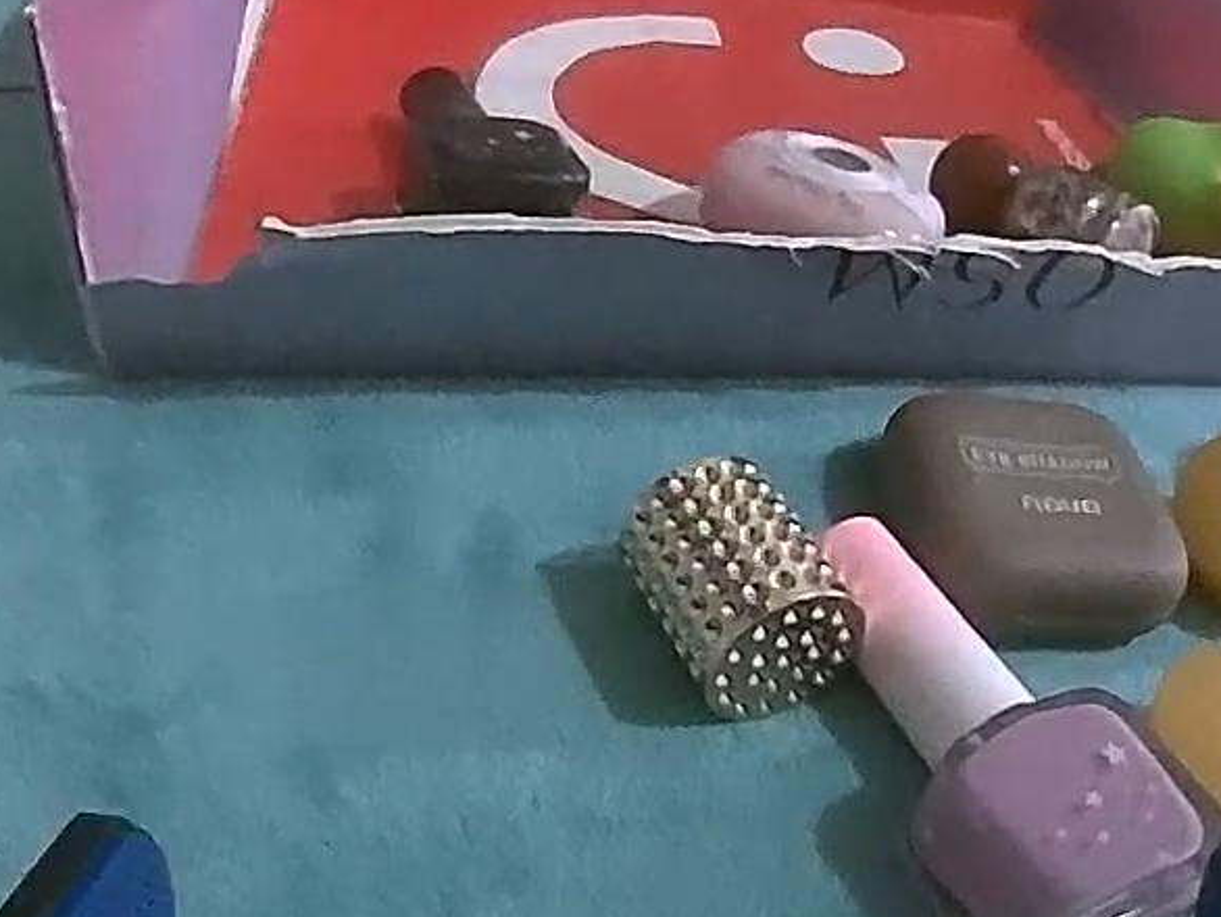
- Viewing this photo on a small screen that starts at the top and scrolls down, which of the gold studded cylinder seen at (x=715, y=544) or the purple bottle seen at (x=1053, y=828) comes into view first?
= the gold studded cylinder
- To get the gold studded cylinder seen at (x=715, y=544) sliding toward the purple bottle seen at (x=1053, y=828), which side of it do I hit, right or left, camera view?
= left
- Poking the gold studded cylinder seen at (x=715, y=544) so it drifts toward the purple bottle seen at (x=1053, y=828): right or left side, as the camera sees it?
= left
